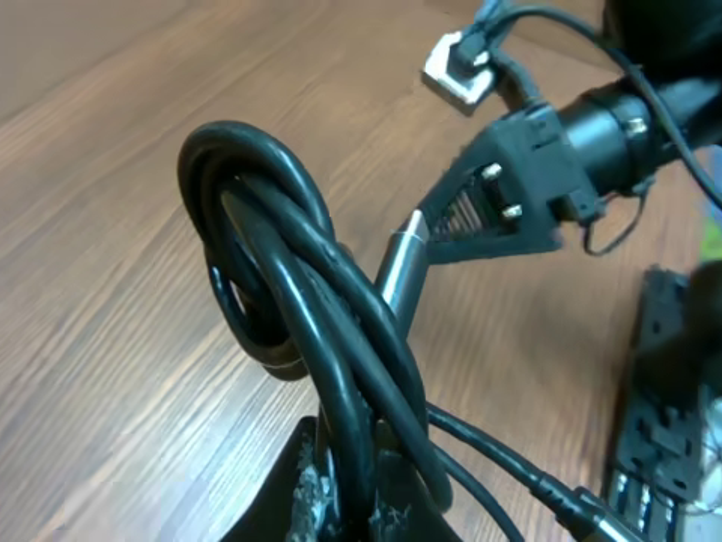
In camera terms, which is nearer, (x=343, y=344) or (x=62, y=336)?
(x=343, y=344)

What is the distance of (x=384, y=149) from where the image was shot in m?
0.624

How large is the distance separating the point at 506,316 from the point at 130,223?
0.403 meters

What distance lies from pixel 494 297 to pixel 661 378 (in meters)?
0.166

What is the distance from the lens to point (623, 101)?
243 millimetres

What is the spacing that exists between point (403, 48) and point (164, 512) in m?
0.701

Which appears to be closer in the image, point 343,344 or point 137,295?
point 343,344

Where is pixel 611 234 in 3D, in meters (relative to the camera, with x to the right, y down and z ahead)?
(0.300, -0.044, 0.588)

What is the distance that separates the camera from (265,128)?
61.9 centimetres

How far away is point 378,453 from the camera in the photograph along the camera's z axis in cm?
8.1

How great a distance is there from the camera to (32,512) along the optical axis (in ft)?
1.150

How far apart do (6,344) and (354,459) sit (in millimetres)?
464

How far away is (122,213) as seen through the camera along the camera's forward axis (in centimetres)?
51.6

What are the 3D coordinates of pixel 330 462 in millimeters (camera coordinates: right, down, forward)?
(-5, 30, 76)

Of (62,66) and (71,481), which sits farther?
(62,66)

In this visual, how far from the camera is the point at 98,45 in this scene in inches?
25.43

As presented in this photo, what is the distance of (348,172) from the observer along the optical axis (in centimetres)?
59.3
